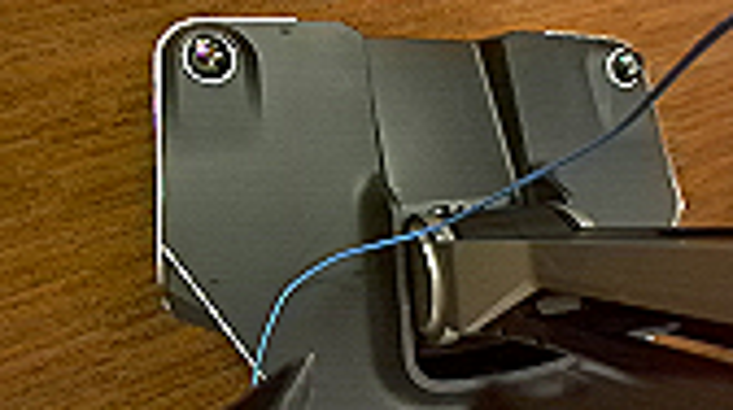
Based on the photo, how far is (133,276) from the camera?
63.0 cm

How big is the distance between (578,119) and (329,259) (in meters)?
0.39

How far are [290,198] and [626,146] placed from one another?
46.6cm

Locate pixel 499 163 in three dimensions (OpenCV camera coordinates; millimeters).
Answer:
(174, -55, 518)

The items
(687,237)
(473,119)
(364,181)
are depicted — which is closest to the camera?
(687,237)

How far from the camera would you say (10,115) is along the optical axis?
60.6cm

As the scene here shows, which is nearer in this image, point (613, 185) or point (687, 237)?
point (687, 237)

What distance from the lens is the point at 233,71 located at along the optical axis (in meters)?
0.42

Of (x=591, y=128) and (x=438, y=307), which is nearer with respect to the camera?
(x=438, y=307)

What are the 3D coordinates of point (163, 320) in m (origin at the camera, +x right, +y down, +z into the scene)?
(-0.325, 0.185, 0.634)

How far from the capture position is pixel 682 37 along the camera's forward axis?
0.97m

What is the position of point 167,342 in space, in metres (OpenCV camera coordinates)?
(-0.318, 0.220, 0.635)

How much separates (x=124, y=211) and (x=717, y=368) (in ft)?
2.34

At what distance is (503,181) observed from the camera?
20.17 inches

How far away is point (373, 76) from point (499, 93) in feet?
0.57

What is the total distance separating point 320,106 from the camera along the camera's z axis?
440mm

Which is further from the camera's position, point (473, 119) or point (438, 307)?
point (473, 119)

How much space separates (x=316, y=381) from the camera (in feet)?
1.24

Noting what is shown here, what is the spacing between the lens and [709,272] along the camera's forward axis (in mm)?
184

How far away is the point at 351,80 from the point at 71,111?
0.48 metres

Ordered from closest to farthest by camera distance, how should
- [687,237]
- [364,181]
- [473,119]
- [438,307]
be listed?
[687,237] < [438,307] < [364,181] < [473,119]

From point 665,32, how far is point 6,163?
4.496 feet

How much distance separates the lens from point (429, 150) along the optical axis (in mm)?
494
